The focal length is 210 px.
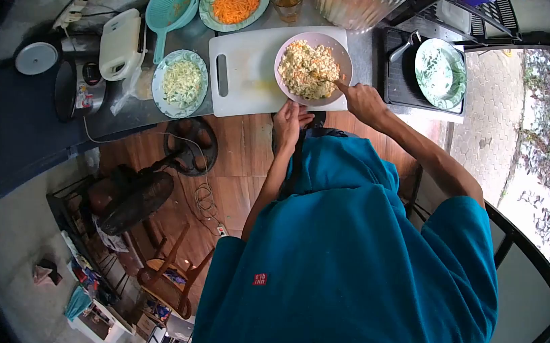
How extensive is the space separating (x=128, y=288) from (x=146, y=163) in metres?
1.890

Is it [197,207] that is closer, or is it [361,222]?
[361,222]

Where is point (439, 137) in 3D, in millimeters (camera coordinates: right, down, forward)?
(1323, -265, 1253)

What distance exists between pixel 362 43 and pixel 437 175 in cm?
41.8

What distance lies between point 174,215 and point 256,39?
169.6 centimetres

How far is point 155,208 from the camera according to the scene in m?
0.919

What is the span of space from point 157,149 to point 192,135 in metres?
0.383

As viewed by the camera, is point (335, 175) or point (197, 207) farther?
point (197, 207)

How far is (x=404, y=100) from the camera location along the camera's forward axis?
1.575ft

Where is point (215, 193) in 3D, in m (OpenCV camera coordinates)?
(-0.481, 0.181, 1.613)

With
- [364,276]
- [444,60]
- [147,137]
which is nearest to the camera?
[364,276]

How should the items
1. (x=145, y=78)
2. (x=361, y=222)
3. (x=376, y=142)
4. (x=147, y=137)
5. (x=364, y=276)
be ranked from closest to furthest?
1. (x=364, y=276)
2. (x=361, y=222)
3. (x=145, y=78)
4. (x=376, y=142)
5. (x=147, y=137)

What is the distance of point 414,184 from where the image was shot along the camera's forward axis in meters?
1.317

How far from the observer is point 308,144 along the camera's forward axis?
1.736ft

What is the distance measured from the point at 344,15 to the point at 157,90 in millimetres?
604

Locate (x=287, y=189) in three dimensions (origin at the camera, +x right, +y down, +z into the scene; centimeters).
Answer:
(2.8, 4.1, 45.9)

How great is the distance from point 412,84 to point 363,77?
14.6 centimetres

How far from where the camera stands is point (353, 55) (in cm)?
48.4

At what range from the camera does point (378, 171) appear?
420 millimetres

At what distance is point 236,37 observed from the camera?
19.79 inches

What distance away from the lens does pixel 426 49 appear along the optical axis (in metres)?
0.387

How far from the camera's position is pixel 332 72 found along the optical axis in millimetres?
476
